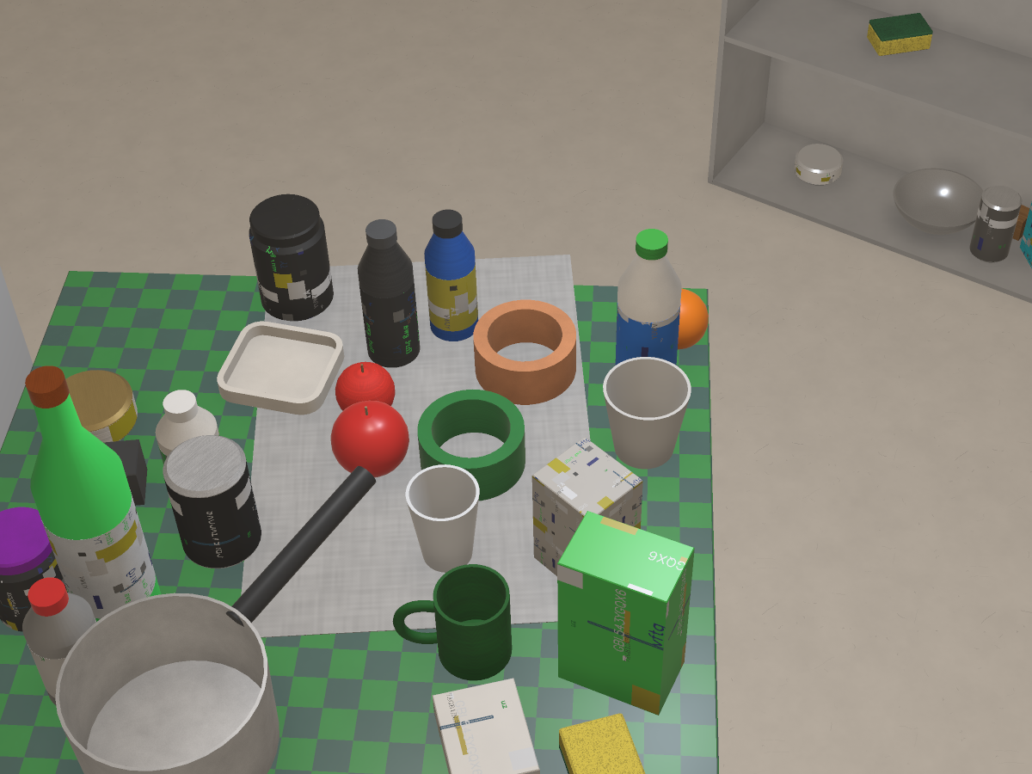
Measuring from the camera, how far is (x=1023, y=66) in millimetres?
2659

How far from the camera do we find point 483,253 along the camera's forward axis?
9.351 ft

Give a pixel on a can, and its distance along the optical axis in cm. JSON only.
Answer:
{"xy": [103, 403], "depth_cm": 161.0}

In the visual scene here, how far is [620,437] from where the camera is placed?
155.4 centimetres

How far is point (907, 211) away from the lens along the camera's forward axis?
2.873m

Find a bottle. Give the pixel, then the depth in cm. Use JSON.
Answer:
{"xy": [388, 297], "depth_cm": 161.3}

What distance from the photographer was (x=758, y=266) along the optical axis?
2.811 meters

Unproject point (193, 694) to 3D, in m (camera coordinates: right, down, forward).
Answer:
(-0.280, 0.266, 1.408)

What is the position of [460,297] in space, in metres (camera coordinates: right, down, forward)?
(-0.057, -0.092, 1.665)

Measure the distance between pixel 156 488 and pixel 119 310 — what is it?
26.4cm

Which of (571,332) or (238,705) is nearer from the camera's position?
(238,705)

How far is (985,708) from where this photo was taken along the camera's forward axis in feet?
7.171

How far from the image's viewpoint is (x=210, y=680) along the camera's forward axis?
141.7 centimetres

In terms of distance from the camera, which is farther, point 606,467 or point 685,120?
point 685,120

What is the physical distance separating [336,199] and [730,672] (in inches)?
47.45

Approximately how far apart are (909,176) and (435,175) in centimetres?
85.4

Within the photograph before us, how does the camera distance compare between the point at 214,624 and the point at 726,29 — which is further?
the point at 726,29

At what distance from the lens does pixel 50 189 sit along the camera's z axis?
3.001 metres

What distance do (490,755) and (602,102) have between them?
2.014 metres
